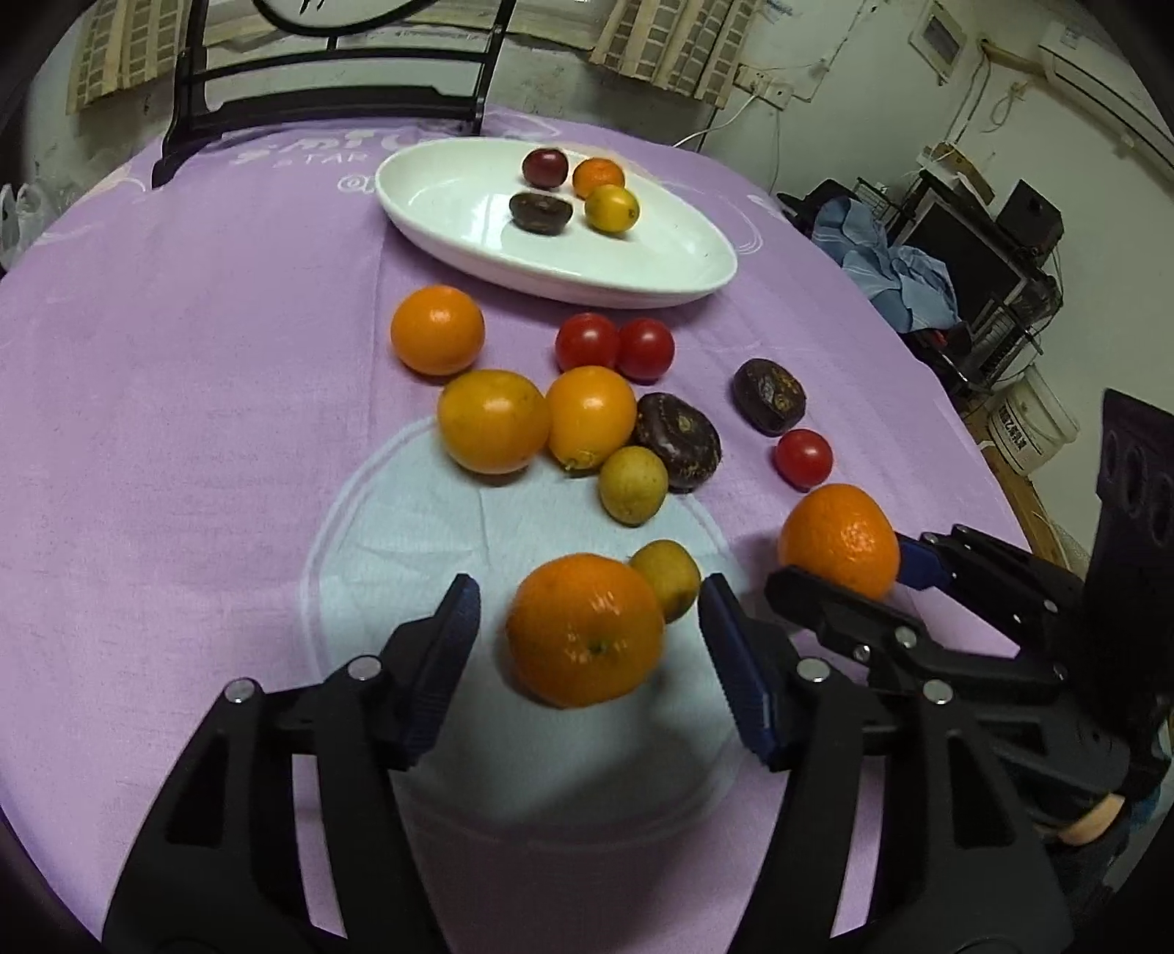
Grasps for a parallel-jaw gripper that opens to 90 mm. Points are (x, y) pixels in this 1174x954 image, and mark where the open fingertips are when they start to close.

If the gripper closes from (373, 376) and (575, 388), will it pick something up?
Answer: No

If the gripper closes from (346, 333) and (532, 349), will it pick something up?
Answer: Yes

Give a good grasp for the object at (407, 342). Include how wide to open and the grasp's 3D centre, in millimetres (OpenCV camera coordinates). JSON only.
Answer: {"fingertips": [[376, 327], [503, 360]], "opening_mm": 59, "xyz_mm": [-62, -52, 176]}

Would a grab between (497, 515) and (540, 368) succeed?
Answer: Yes

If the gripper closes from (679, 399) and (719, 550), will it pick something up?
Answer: No

